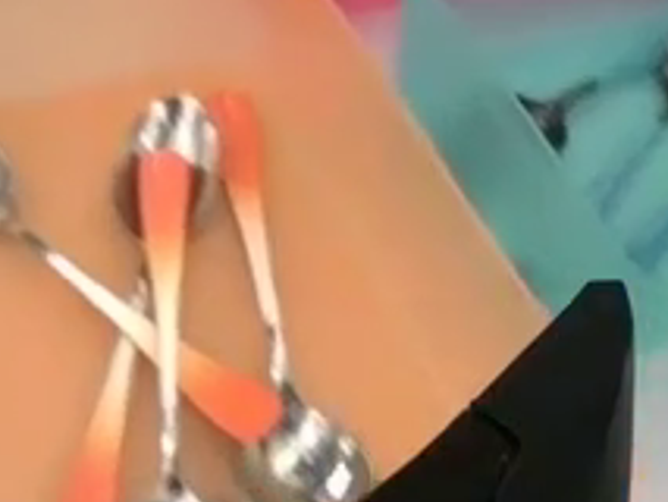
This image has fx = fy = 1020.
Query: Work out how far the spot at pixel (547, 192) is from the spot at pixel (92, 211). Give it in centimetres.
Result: Somewhere around 15.5 centimetres.
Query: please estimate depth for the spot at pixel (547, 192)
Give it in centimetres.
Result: Roughly 35.0 centimetres from the viewpoint.
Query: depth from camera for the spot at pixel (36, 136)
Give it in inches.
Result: Roughly 15.3 inches from the viewpoint.
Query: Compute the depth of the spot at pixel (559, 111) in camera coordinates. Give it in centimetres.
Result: Depth: 43.8 centimetres.
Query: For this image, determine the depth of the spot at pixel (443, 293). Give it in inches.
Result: Roughly 13.6 inches.
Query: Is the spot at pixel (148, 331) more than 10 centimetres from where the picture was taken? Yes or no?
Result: yes
